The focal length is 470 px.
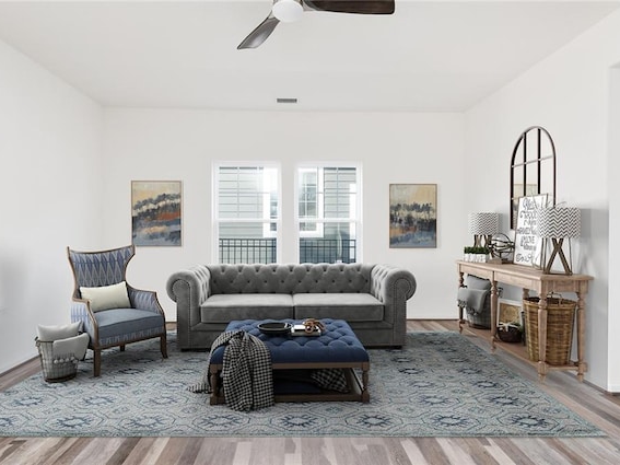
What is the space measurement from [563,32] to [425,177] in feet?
9.39

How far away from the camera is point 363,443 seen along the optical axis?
9.08 feet

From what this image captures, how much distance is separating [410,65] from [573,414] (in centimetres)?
331

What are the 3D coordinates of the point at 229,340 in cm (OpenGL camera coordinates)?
(-58, -77, -335)

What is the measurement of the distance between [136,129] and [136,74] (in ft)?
4.97

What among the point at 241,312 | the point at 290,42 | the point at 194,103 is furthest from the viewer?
the point at 194,103

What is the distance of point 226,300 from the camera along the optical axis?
16.4 feet

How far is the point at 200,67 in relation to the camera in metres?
4.66

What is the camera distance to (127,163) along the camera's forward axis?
632 cm

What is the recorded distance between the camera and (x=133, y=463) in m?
2.51

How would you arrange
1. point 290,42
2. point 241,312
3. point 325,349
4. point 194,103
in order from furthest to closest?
point 194,103, point 241,312, point 290,42, point 325,349

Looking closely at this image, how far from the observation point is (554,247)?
389 cm

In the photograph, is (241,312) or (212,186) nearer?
(241,312)

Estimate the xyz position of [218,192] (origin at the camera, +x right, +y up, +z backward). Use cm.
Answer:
(-129, 57, -656)

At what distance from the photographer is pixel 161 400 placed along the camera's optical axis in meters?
3.41

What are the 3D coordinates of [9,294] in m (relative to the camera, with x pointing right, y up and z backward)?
(-2.70, -0.56, -4.18)

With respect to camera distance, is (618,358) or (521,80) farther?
(521,80)

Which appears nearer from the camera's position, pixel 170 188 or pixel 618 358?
pixel 618 358

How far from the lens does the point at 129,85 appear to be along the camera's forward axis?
5297 mm

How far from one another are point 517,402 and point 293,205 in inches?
154

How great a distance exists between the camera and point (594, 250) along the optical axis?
3.80 meters

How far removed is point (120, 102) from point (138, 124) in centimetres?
38

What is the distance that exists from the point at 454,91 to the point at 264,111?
2.47 m
